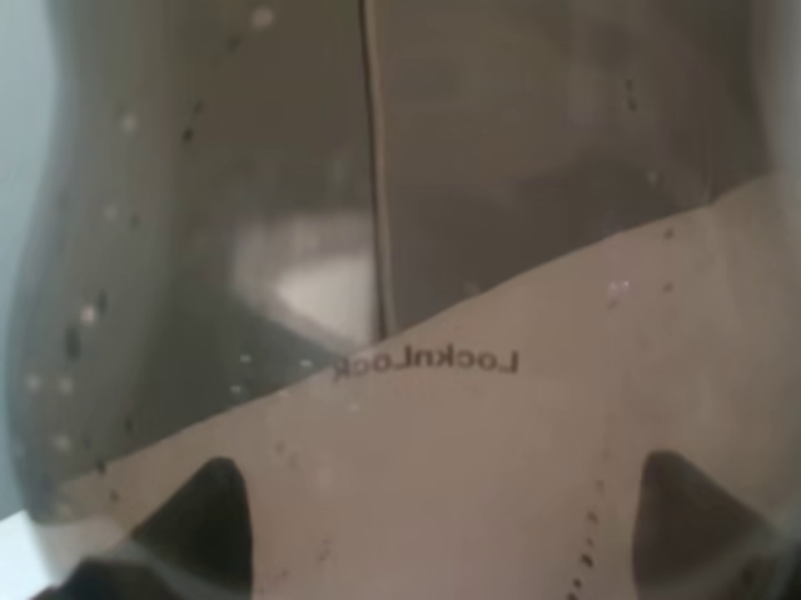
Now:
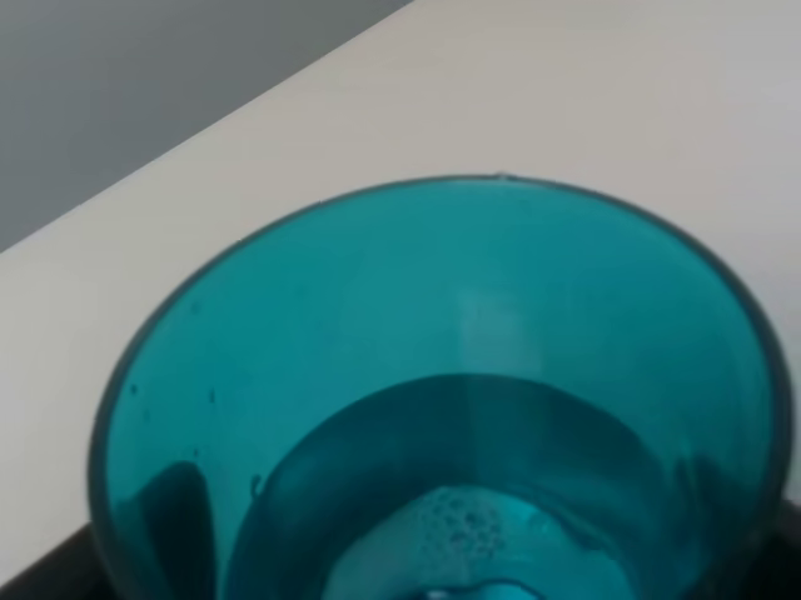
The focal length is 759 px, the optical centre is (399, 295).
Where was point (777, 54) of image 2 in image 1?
out of view
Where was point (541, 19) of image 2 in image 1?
out of view
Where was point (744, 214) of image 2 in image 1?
out of view
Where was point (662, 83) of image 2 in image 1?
out of view
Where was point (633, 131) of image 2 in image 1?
out of view
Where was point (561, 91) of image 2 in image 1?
out of view
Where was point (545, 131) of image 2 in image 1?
out of view
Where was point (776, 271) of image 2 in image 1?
out of view
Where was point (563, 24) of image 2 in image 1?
out of view
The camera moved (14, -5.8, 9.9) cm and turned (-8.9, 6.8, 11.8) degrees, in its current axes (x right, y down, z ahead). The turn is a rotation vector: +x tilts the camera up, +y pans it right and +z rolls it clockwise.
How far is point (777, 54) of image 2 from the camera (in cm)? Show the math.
Match in image 1: out of view, so can't triangulate
Estimated depth ≈ 29.1 cm
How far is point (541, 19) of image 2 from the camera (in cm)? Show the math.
Match in image 1: out of view, so can't triangulate
Estimated depth ≈ 35.2 cm
